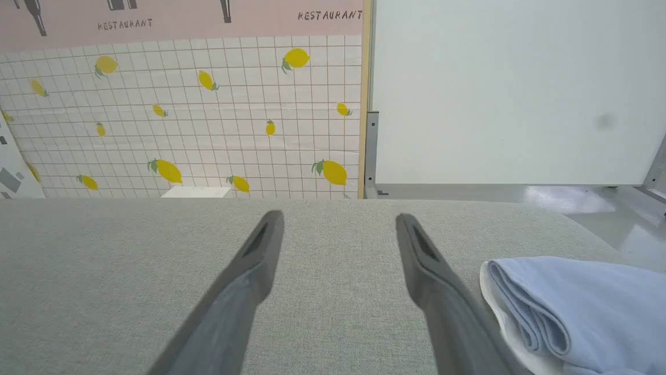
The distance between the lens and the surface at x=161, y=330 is 24 cm.
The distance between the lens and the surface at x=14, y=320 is 24 cm.
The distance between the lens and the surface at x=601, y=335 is 20 cm.
